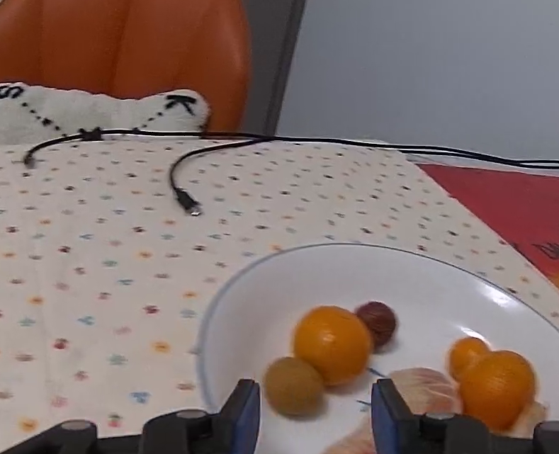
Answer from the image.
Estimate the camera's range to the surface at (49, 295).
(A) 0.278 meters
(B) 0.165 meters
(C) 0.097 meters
(A) 0.278 meters
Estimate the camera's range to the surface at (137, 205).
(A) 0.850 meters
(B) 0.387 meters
(B) 0.387 meters
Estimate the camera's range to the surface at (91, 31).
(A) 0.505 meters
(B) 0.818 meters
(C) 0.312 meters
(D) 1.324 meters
(B) 0.818 meters
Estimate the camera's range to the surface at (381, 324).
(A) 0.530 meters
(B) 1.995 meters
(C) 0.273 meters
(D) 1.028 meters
(C) 0.273 meters
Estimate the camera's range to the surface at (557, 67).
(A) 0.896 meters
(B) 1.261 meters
(A) 0.896 meters
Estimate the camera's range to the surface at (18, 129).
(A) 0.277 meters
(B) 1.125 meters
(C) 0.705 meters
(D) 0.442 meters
(C) 0.705 meters
